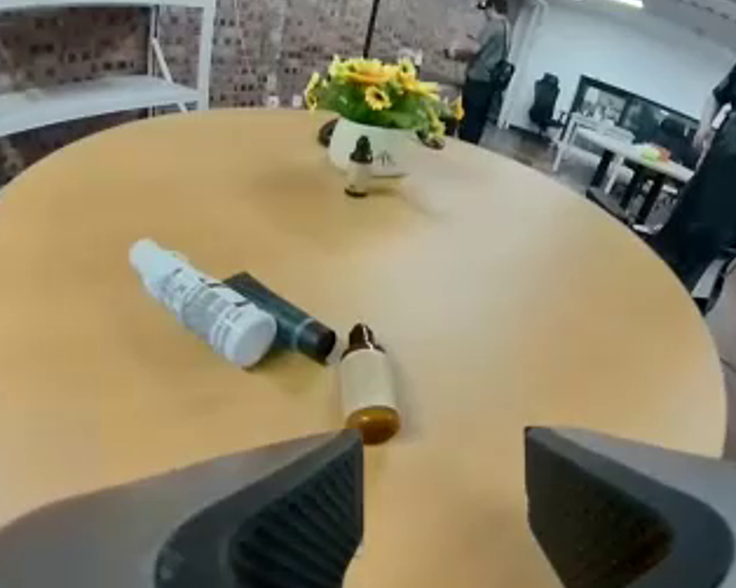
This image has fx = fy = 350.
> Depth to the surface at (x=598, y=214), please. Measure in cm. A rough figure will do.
61 cm, roughly.
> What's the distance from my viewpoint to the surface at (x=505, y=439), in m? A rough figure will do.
0.22 m or so.
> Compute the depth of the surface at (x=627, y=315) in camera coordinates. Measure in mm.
Its depth is about 340 mm.
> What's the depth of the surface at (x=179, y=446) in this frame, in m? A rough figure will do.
I'd estimate 0.20 m.
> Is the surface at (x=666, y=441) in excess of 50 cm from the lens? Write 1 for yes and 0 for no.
0
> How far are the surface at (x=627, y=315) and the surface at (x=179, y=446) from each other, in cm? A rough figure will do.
It's about 43 cm.
